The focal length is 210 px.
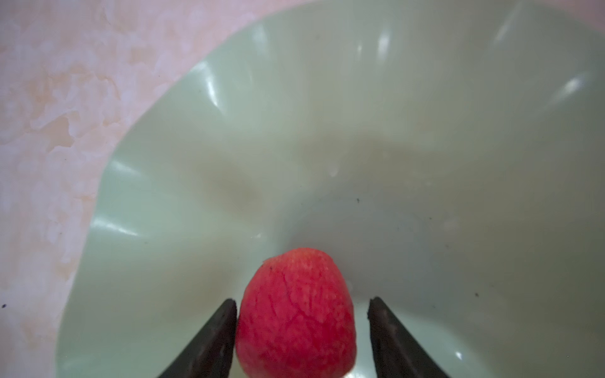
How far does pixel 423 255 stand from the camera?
0.116m

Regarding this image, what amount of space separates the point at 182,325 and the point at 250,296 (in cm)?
9.4

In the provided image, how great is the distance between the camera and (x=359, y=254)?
123mm

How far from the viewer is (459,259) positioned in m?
0.109

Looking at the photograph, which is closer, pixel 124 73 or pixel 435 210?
pixel 435 210

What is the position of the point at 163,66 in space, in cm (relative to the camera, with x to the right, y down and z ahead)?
(-10.8, -9.1, 16.7)

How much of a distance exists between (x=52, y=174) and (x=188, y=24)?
0.167m

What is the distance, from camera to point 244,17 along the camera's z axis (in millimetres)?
156

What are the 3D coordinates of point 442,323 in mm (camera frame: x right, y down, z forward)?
(75, 66, 111)

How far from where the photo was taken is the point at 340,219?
4.95 inches

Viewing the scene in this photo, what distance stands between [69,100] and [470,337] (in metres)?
0.331

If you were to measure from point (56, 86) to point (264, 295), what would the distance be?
26.4 centimetres

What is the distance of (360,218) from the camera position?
124 mm

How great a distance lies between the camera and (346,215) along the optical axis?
0.411 ft

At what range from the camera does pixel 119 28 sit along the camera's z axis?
18.1 cm

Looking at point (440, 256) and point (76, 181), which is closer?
point (440, 256)

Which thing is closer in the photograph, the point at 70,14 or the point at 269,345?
the point at 269,345
